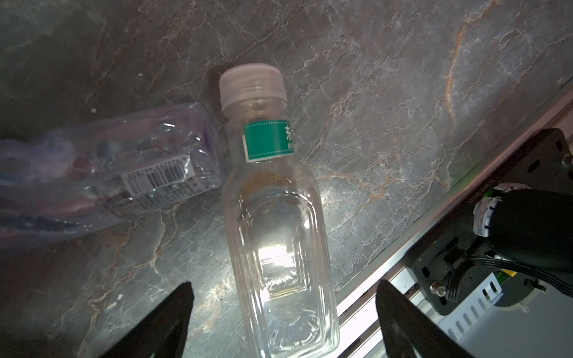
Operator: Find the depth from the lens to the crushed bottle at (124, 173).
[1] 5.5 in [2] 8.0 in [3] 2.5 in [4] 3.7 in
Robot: 4
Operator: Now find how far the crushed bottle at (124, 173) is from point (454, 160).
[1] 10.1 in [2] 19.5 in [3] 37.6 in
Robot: 1
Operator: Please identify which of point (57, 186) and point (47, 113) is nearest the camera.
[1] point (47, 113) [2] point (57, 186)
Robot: 2
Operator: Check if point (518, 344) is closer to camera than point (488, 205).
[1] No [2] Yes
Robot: 1
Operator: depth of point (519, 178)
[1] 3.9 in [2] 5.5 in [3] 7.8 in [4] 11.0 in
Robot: 3
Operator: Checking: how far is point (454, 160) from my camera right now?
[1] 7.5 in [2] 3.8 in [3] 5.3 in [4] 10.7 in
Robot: 1
